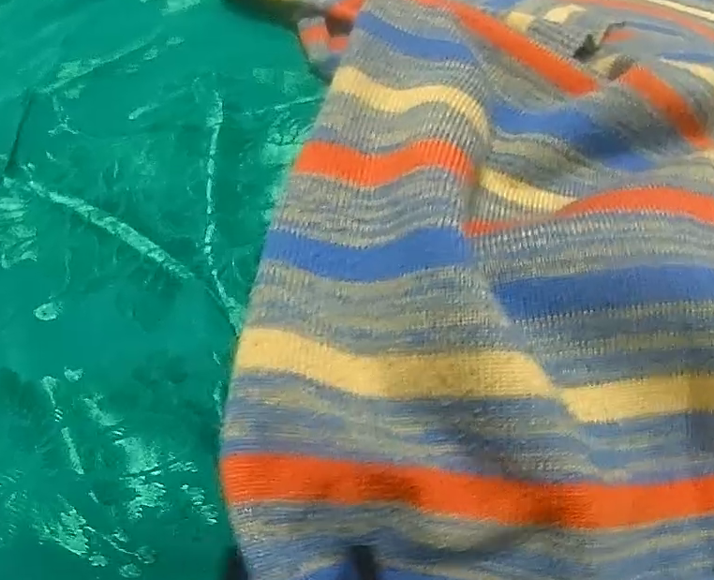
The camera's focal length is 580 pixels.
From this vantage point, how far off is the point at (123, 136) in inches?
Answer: Somewhere near 6.3 inches.
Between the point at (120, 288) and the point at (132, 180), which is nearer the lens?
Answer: The point at (120, 288) is in front.
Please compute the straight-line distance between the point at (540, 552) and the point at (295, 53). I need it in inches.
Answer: Just about 6.8 inches.
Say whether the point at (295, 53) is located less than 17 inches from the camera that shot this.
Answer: yes
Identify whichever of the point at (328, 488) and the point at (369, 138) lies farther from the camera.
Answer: The point at (369, 138), I'd say.
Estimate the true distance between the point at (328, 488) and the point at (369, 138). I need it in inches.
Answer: roughly 3.2 inches
